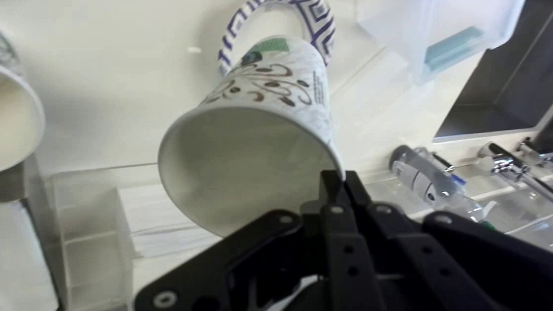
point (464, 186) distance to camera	0.836 metres
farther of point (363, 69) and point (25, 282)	Point (363, 69)
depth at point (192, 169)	0.184 metres
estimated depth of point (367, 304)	0.075 metres
